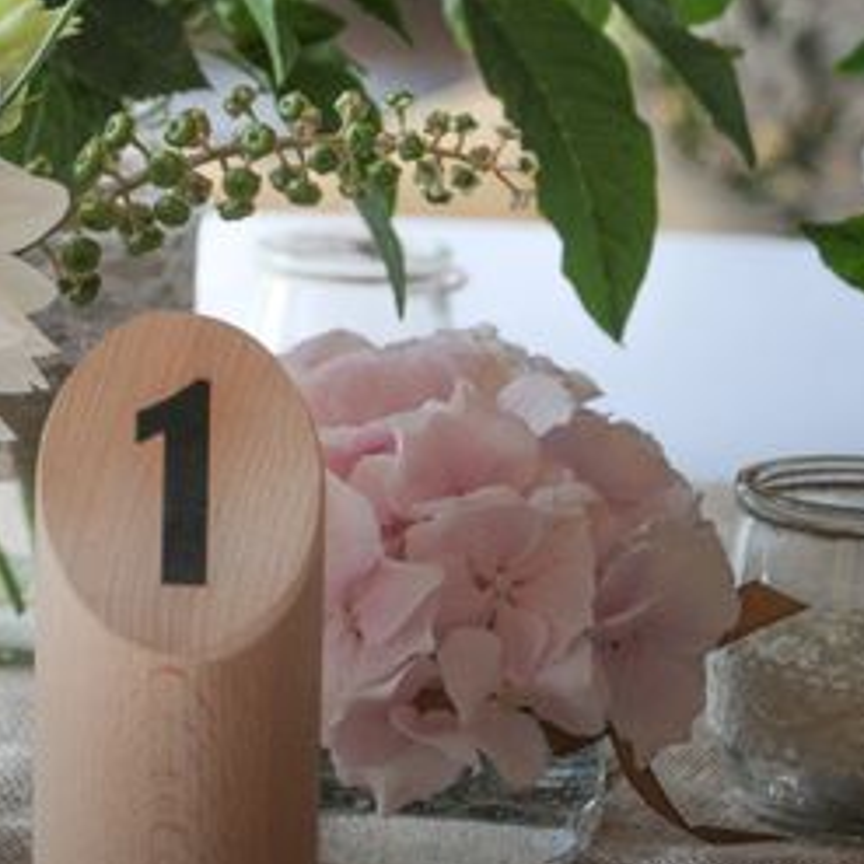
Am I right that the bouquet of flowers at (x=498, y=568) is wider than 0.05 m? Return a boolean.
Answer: True
